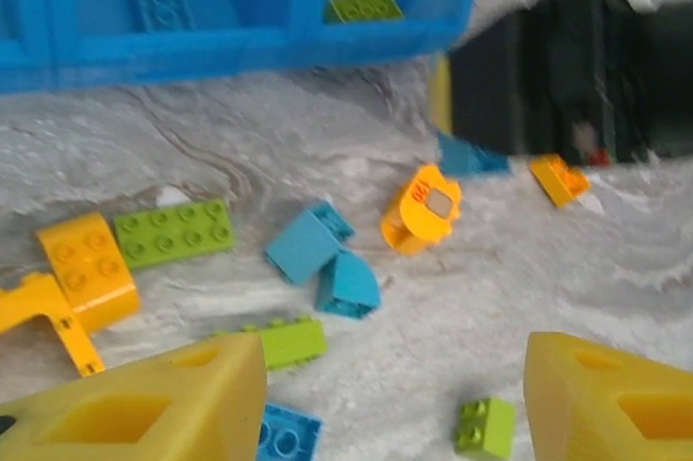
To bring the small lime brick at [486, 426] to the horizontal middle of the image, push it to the left.
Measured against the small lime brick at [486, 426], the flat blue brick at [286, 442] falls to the left in the image.
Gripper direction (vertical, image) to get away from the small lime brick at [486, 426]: up.
